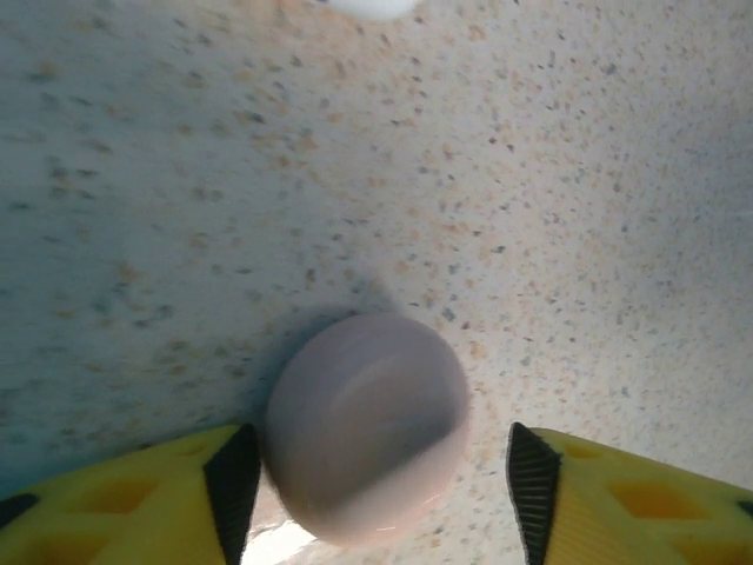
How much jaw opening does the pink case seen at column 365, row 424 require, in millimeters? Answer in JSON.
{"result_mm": 49}
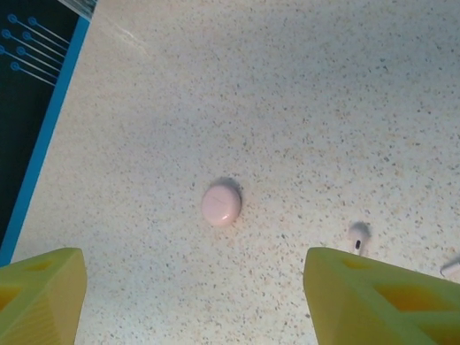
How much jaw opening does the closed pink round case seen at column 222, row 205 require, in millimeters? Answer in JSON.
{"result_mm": 46}
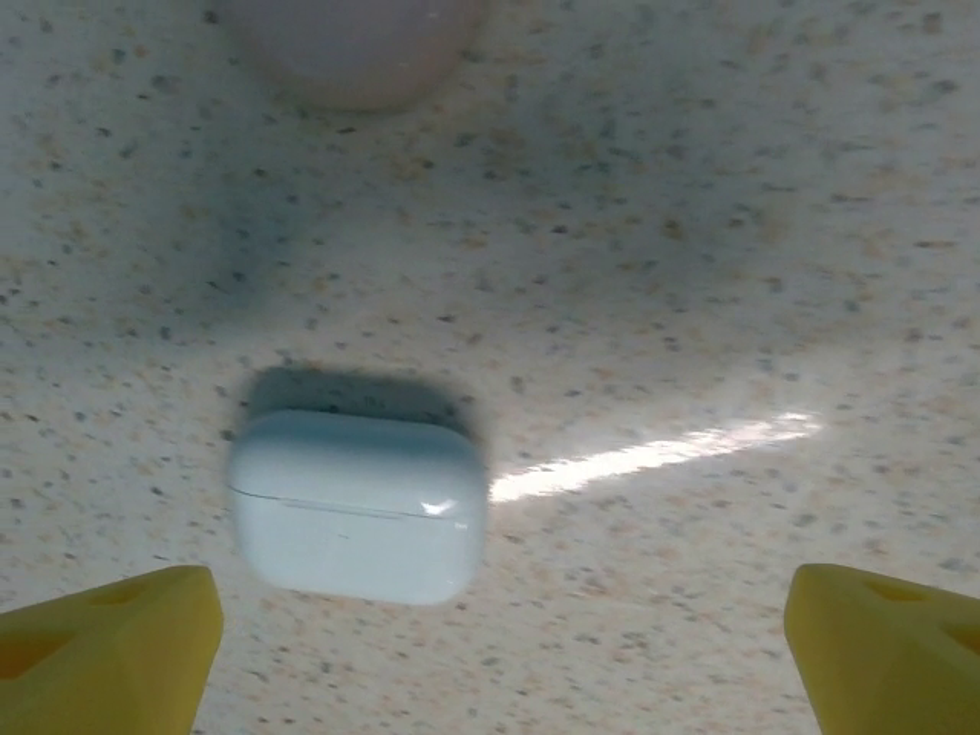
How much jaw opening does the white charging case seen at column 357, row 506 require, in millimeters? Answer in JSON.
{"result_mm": 56}
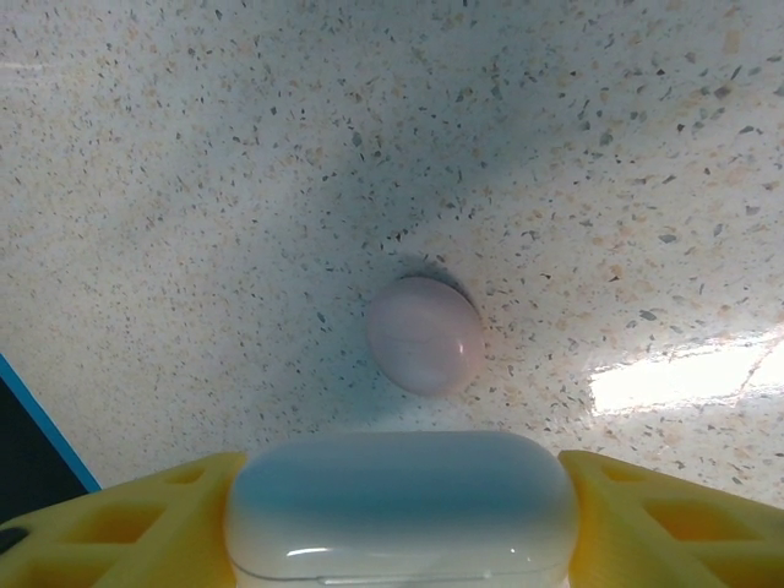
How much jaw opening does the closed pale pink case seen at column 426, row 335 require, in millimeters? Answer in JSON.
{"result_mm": 46}
